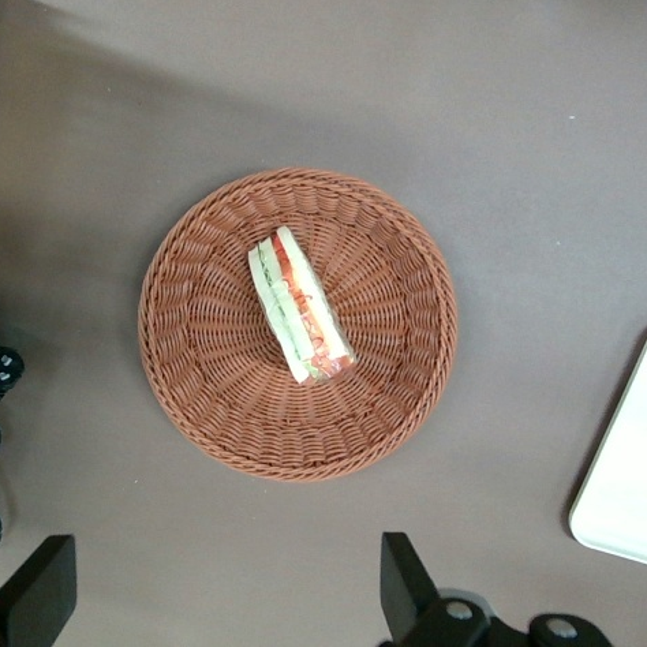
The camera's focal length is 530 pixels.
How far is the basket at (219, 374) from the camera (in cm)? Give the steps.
Physical size ≈ 29.3 cm
Opposite edges: (139, 324), (456, 324)
Size in pixels = 456 - 139 = 317 px
Distance from the camera = focal length × physical size / size in pixels = 530 × 29.3 / 317 = 49.0 cm
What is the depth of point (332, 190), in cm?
46.5
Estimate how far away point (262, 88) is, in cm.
50.2
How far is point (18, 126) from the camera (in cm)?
50.5
